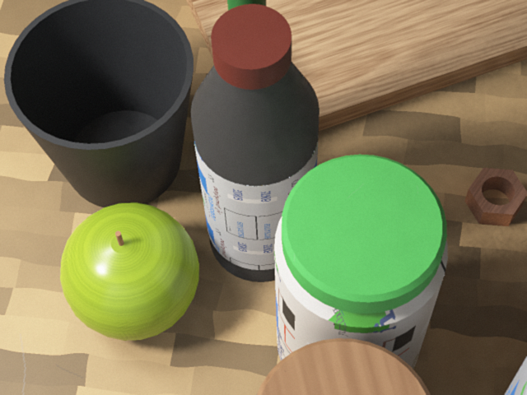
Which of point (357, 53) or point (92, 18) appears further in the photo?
point (357, 53)

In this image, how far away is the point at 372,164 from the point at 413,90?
0.171 meters

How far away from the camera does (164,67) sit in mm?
526

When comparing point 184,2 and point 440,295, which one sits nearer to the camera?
point 440,295

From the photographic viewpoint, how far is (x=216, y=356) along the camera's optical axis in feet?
1.654

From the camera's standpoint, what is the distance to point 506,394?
16.17 inches

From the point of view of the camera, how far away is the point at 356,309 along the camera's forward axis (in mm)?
385

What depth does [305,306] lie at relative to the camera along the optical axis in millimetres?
398

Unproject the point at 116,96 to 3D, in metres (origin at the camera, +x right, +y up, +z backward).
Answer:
(-0.078, 0.054, -0.558)

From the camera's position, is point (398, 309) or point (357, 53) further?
point (357, 53)

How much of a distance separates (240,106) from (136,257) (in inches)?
3.92

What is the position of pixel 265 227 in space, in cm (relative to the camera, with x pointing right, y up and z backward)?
(0.1, -1.3, -46.9)

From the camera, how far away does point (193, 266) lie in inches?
19.01

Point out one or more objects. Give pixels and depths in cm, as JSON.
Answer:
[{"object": "cup", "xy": [104, 95], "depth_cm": 55.6}, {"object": "bottle", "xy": [252, 137], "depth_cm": 41.1}]

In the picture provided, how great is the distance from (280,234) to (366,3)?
0.220 meters

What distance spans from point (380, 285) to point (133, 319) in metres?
0.136

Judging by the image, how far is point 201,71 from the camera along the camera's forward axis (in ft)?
1.914

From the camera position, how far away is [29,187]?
0.551 metres
